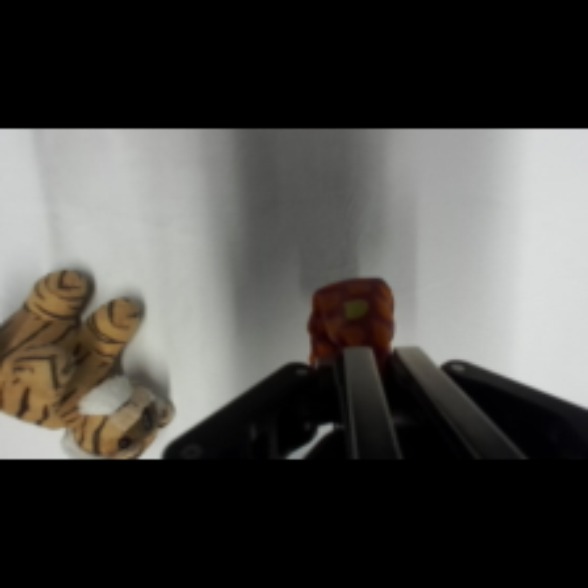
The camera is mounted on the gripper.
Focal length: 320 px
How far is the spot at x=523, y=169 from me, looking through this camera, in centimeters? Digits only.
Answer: 24.1
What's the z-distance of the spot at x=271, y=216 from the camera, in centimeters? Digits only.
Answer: 23.2
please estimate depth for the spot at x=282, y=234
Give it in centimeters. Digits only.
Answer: 23.4
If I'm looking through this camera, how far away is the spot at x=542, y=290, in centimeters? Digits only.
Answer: 25.5
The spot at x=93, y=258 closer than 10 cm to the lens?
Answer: no
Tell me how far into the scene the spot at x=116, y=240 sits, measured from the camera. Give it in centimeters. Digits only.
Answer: 22.5
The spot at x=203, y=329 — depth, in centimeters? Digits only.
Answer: 23.9
